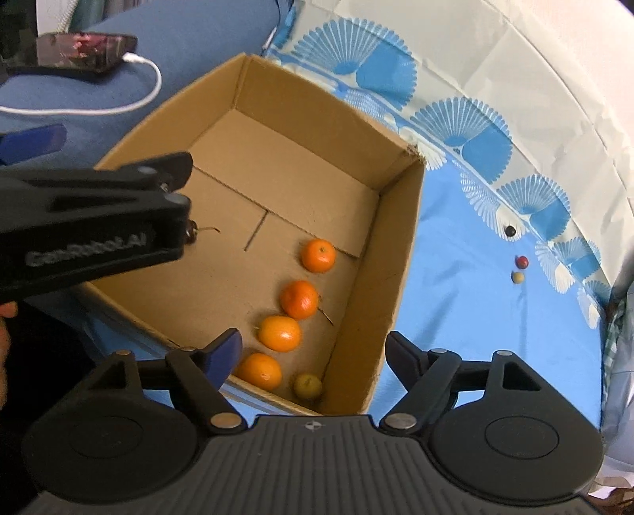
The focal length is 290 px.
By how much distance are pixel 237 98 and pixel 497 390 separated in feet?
1.480

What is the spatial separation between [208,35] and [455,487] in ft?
1.583

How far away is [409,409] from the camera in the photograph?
62 millimetres

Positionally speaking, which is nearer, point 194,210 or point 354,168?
point 194,210

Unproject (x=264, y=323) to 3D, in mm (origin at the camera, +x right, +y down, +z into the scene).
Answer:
(-47, 56, 276)

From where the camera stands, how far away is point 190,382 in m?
0.072

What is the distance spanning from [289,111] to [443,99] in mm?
377

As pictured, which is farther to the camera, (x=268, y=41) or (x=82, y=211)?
(x=268, y=41)

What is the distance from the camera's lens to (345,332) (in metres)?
0.315

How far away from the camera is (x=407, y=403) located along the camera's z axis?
0.064 m

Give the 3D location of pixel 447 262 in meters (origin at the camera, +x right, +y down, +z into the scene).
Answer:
(0.234, -0.006, 0.486)

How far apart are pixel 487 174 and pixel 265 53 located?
0.598m

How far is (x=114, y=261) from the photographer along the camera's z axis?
72mm

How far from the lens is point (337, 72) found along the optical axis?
54.5cm

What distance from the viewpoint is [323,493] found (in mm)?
38

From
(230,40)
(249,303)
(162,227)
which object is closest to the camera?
(162,227)

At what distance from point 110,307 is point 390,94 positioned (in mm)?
636

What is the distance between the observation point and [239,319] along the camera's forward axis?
297 millimetres

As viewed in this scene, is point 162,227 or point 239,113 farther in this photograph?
point 239,113

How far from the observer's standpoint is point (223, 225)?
0.329 m

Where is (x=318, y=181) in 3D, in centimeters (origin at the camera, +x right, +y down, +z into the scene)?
(0.6, -11.9, 40.8)

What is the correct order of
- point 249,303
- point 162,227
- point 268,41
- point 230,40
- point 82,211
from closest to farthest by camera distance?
point 82,211 < point 162,227 < point 249,303 < point 230,40 < point 268,41

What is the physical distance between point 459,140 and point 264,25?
0.491 m
